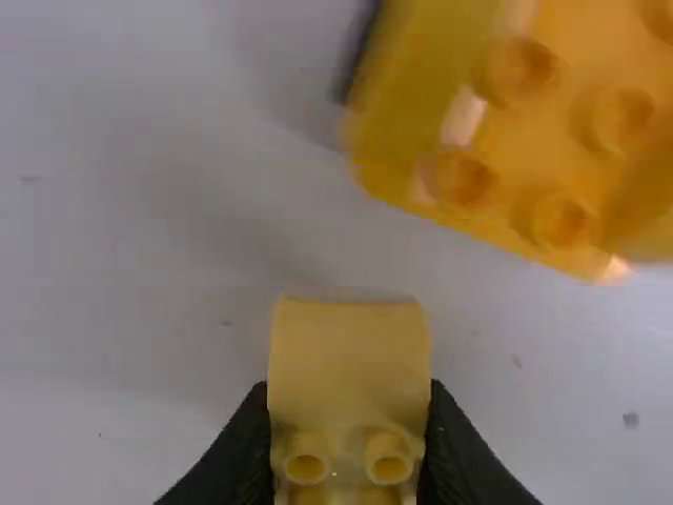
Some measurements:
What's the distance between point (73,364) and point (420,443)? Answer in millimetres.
Around 82 mm.
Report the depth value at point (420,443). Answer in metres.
Close to 0.079 m.
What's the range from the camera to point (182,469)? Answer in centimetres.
11.1 cm.
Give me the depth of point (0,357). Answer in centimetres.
Roughly 9.6 cm from the viewpoint.
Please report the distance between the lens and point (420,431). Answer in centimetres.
7.9 cm from the camera.
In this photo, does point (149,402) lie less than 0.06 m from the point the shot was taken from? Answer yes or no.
No.
